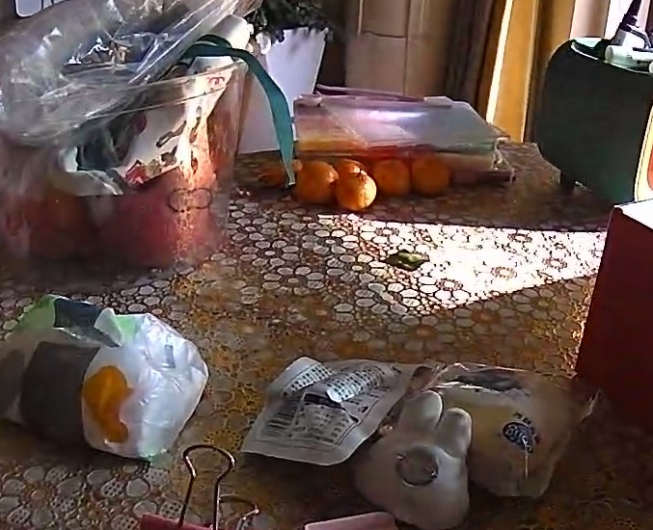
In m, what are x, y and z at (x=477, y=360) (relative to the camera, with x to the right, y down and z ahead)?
(0.090, 0.057, 0.424)

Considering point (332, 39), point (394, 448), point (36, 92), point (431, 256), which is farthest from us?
point (332, 39)

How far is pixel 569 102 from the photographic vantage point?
0.62 m

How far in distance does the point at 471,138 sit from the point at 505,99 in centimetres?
121.0

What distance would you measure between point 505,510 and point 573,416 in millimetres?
57

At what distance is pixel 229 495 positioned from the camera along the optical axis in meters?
0.32

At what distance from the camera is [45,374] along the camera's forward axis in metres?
0.35

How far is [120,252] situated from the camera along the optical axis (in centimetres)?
50.0

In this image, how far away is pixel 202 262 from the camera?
52.7cm

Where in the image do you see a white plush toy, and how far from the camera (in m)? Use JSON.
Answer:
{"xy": [420, 466], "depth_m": 0.299}

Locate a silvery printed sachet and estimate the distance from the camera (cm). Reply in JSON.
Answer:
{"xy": [323, 407], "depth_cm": 33.6}

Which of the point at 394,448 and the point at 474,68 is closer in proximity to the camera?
the point at 394,448

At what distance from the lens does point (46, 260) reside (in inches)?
19.59

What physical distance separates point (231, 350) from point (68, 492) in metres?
0.14

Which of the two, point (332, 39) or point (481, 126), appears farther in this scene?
point (332, 39)

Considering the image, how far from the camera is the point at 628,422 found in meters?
0.37

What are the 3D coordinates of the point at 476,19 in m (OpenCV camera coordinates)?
(0.360, -0.627, 1.721)

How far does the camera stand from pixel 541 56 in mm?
1777

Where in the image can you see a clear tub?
(121, 174)

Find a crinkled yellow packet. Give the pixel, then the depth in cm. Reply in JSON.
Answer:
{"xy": [519, 429], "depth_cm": 30.1}

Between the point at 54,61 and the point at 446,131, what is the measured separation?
1.185 feet
